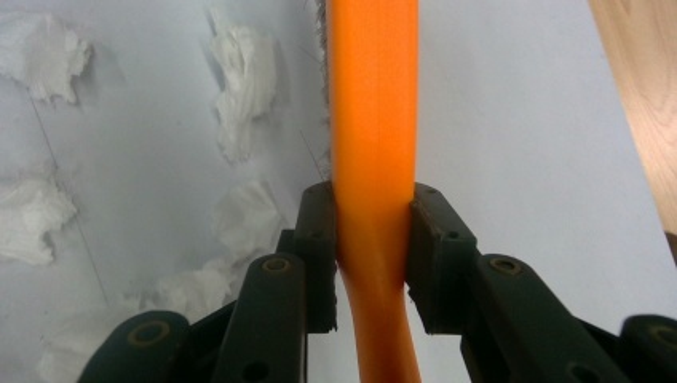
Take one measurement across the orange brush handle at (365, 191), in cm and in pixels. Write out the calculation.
Physical span ≈ 2.1 cm
Edges: (335, 191), (413, 191)
Span in pixels = 413 - 335 = 78 px
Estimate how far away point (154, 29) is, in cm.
16.4
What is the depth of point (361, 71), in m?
0.084
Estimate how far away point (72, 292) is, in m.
0.154
